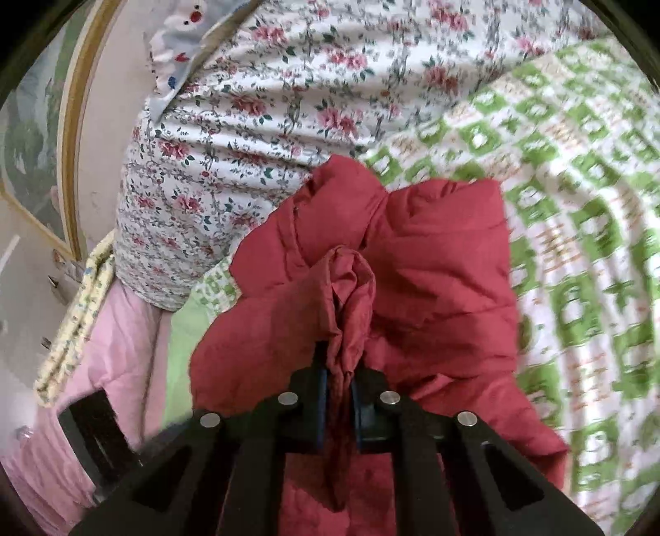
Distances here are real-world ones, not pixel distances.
the spot at (409,412) / the spot at (453,332) distance: 3.0 in.
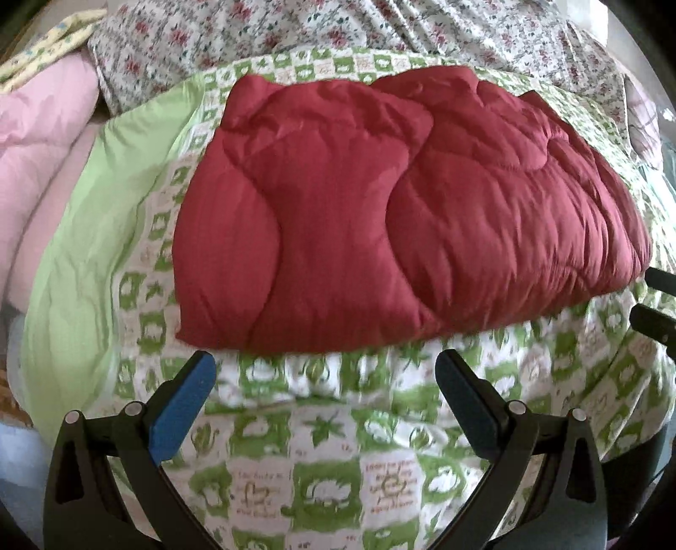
the spot at (224,134) / the spot at (393,278) distance: 8.1 in.
